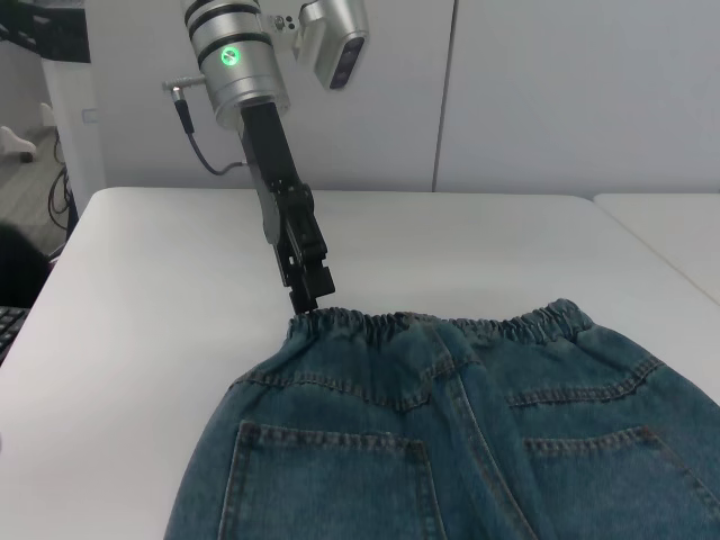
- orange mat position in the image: not in this picture
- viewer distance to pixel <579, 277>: 0.632 meters
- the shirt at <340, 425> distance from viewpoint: can't see any shirt
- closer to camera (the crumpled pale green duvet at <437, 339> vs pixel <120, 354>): not found
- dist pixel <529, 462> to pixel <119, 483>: 0.229 meters
